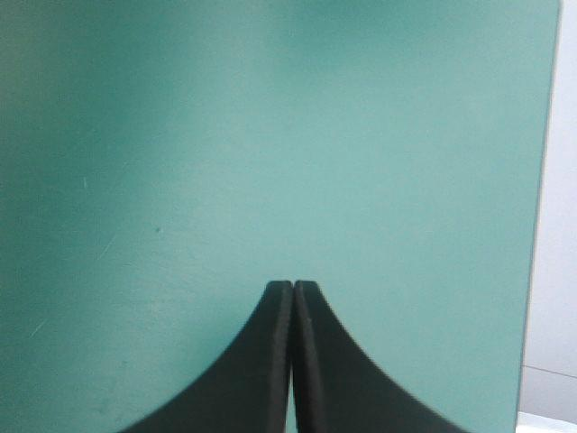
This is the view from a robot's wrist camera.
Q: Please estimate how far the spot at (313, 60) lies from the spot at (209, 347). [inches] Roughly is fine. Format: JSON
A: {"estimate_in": 11}
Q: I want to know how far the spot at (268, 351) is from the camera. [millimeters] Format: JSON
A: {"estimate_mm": 84}
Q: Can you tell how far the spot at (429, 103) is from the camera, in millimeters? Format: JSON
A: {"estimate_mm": 429}
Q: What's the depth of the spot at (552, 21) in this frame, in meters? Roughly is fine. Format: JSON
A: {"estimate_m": 0.47}
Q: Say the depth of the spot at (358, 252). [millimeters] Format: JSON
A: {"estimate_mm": 387}
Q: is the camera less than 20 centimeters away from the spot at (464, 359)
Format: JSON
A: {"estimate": false}
